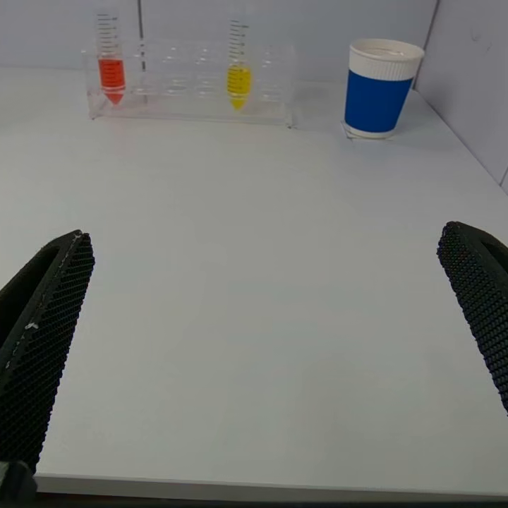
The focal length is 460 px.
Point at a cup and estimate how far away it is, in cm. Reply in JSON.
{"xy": [385, 58], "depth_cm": 45.5}
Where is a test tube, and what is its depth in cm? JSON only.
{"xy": [109, 85], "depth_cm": 51.9}
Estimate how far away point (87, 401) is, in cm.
24.0
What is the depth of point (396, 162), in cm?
47.5
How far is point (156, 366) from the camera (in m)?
0.260
